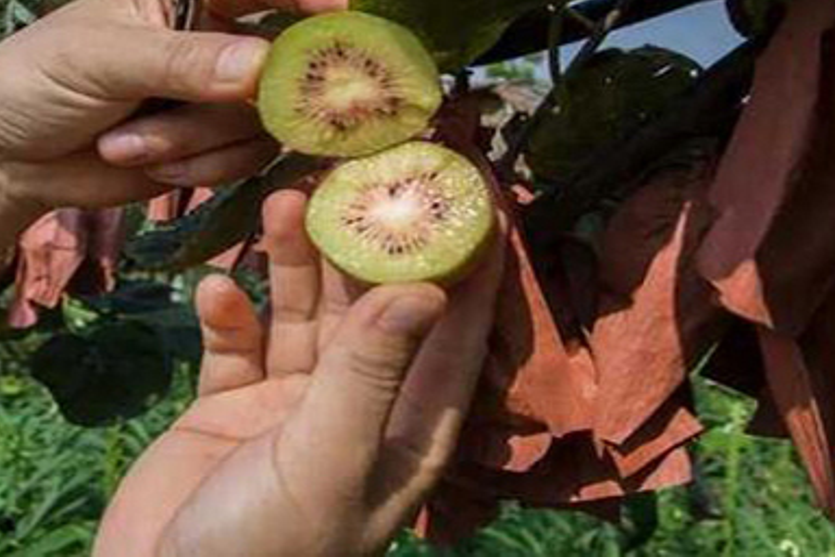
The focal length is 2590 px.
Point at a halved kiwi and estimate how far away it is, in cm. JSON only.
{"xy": [346, 85], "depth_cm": 68.0}
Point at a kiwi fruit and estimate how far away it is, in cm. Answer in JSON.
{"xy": [403, 216], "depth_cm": 68.3}
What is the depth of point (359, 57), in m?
0.686
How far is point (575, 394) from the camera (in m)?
0.688
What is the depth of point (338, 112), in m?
0.698
